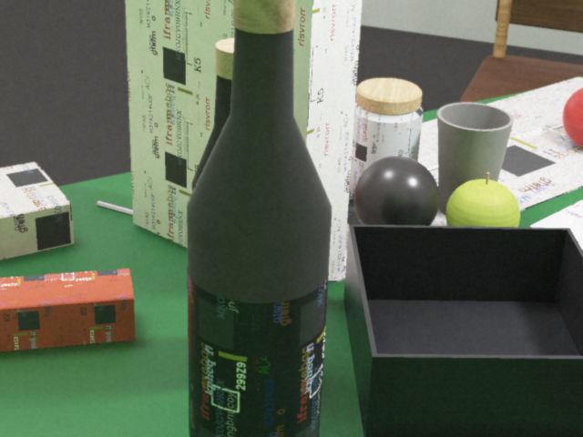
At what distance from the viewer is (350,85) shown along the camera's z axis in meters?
0.79

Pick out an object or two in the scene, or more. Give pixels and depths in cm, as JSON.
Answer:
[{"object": "cup", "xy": [469, 145], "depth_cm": 92.0}, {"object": "jar", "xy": [384, 123], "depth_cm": 93.3}]

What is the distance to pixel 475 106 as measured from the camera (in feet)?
3.17

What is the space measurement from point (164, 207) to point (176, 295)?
96 mm

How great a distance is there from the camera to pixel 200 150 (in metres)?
0.85

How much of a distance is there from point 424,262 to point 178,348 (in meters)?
0.20

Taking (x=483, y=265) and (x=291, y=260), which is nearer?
(x=291, y=260)

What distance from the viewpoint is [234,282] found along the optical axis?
1.776ft

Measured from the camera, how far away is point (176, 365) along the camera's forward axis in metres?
0.75

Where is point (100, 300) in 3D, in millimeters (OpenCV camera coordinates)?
(-134, 58, 756)

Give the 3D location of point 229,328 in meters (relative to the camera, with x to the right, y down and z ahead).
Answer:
(-0.032, 0.057, 0.555)

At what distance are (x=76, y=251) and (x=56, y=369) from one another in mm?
167

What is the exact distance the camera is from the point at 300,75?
75.4 centimetres

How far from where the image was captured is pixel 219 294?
54.9 centimetres

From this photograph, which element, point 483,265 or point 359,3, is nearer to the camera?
point 359,3

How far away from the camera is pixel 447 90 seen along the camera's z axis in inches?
143.75

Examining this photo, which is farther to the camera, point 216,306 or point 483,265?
point 483,265

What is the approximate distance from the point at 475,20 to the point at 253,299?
3743mm
